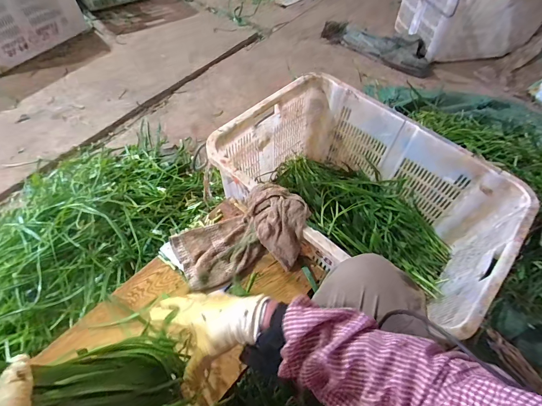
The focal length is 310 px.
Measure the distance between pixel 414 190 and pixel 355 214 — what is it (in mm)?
236

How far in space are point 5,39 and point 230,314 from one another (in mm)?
1817

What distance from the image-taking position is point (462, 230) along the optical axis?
3.184ft

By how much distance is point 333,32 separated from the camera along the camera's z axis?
1894 millimetres

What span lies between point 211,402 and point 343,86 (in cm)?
89.1

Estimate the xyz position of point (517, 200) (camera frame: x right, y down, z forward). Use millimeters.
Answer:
(627, -6, 796)

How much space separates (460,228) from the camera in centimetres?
97.4

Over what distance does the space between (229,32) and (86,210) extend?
5.014 ft

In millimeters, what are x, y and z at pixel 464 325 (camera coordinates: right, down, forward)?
(337, 214, 546)

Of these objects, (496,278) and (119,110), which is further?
(119,110)

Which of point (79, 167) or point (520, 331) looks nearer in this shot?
point (520, 331)

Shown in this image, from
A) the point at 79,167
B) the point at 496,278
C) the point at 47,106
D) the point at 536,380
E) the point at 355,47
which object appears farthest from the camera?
the point at 355,47

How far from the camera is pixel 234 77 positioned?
5.550ft

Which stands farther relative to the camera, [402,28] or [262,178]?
[402,28]

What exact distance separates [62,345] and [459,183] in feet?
3.446

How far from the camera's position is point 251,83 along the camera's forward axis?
5.530 feet

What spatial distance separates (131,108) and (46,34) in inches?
28.03

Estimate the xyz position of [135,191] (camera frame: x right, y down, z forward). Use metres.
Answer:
(-0.429, -0.035, 0.990)

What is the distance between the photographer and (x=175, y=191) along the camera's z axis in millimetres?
1063

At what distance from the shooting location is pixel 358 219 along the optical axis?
954 mm

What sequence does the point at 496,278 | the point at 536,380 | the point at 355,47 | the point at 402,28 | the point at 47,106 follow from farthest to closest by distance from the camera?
the point at 402,28
the point at 355,47
the point at 47,106
the point at 536,380
the point at 496,278

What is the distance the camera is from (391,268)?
0.476m

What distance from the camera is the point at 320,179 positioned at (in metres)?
1.095
